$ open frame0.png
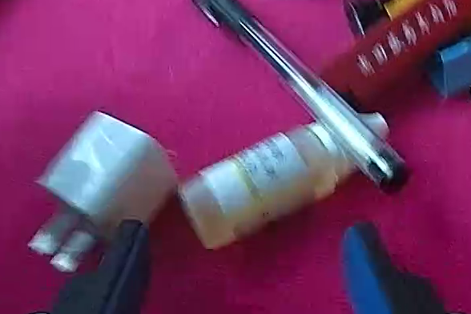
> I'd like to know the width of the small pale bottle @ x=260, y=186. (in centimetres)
2.0
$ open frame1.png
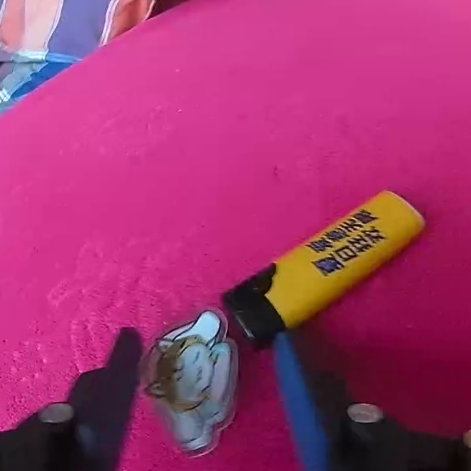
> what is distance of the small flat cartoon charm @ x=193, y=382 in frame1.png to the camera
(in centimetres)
10.7
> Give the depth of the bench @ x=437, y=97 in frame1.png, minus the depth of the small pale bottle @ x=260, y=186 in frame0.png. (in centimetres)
6.1
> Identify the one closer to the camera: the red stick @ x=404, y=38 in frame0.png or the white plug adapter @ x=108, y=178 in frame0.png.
white plug adapter
